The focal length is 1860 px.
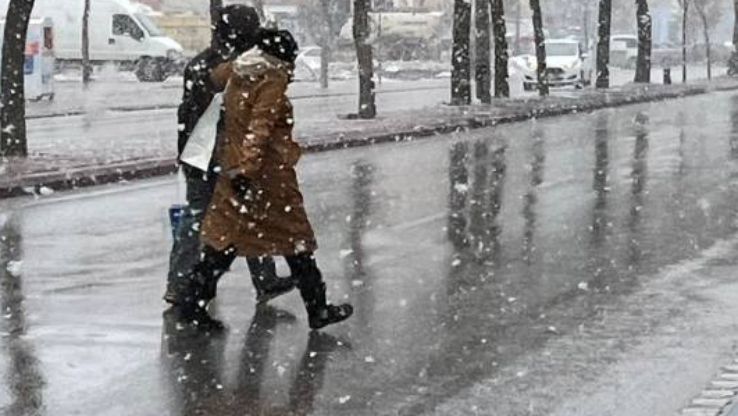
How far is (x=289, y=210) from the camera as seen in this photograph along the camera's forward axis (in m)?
9.85

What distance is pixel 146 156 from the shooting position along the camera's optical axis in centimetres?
2205

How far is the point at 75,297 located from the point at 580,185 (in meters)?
9.03

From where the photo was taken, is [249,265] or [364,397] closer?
[364,397]

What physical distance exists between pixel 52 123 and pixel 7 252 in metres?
19.3

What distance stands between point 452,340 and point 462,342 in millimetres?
107

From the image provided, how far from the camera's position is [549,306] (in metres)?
10.8

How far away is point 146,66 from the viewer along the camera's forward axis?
5672 cm

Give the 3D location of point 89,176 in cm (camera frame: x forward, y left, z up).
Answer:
(1966, 291, 34)

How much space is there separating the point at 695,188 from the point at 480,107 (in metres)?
18.6

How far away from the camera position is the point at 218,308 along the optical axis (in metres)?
10.9

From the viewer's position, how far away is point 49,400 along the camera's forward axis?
8190mm

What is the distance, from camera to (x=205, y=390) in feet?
27.6

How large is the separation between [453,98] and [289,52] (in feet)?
94.1

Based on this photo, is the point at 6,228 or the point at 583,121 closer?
the point at 6,228

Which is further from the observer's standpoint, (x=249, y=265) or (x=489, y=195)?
(x=489, y=195)

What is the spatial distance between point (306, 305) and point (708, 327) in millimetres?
2185

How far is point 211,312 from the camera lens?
35.3ft

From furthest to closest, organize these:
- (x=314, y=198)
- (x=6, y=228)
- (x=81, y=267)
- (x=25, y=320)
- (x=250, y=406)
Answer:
(x=314, y=198)
(x=6, y=228)
(x=81, y=267)
(x=25, y=320)
(x=250, y=406)

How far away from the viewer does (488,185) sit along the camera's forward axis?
19.5 meters

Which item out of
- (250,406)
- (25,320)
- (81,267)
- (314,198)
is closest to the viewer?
(250,406)

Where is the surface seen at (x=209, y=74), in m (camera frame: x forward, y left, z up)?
(10.37, 0.88, 0.74)

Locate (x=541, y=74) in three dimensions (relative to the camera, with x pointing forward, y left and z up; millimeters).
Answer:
(44070, -4086, 3166)
